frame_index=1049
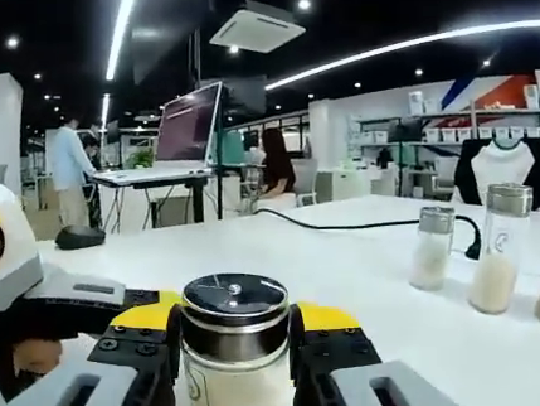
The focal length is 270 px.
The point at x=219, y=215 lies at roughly 1.96 m from the camera.
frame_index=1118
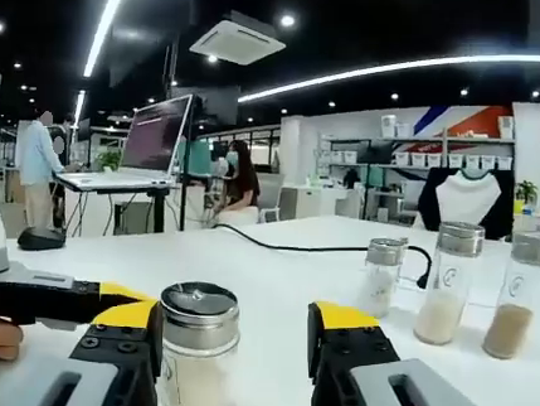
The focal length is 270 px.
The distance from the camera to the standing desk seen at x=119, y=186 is 0.54 m.
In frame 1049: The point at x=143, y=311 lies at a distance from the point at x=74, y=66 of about 5.12 m.
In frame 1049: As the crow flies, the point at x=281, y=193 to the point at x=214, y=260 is 2.06 m.
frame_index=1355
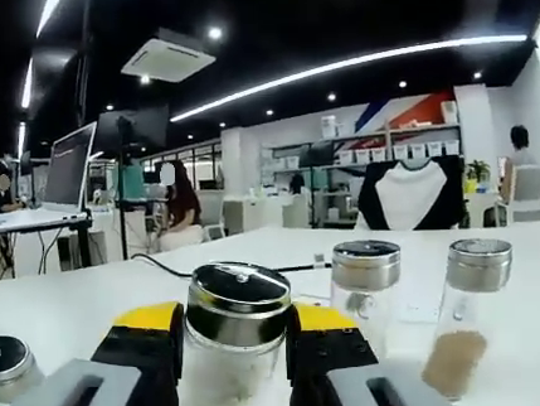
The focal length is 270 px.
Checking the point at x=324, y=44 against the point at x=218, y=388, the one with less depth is the point at x=218, y=388.
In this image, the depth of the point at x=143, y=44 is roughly 2.45 m.
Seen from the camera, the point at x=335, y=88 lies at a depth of 4.97 m.
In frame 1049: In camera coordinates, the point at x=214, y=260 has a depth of 0.38 m.
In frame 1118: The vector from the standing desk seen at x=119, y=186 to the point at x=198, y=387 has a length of 0.54 m.
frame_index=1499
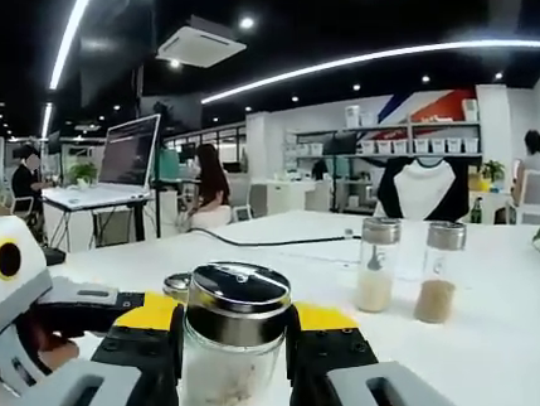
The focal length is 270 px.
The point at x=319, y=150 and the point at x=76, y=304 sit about 5.62 m from each other.
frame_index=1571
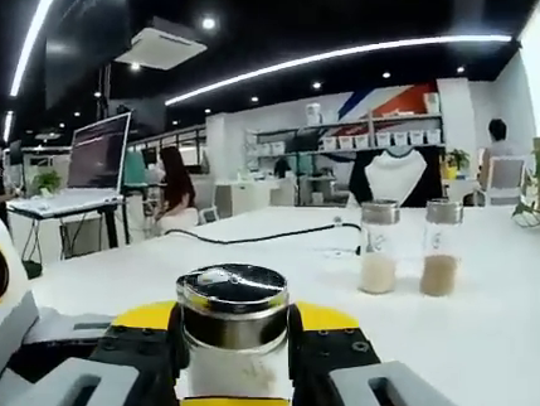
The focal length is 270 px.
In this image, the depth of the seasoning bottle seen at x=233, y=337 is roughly 0.09 m.
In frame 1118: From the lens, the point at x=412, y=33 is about 2.63 m away.
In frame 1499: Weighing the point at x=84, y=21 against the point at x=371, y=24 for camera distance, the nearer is the point at x=84, y=21.
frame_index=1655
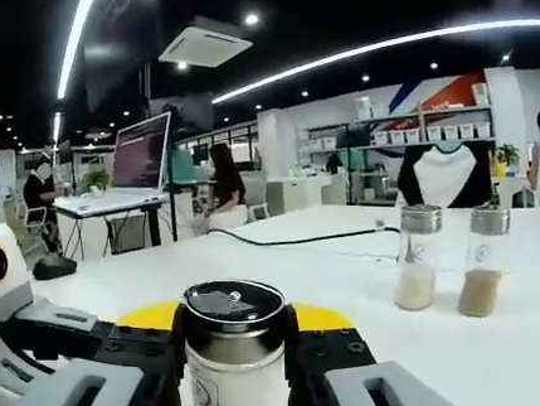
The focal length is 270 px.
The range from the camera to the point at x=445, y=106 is 3.88 m.
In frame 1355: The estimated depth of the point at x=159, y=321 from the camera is 0.08 m.
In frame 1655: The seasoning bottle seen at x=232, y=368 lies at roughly 0.10 m from the camera.
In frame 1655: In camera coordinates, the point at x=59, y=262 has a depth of 0.40 m.
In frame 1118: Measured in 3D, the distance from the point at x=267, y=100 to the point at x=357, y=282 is 5.57 m.
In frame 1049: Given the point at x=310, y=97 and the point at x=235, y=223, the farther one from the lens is the point at x=310, y=97.
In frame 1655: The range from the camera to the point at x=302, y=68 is 3.89 m.
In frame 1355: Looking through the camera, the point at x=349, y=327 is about 0.09 m away.
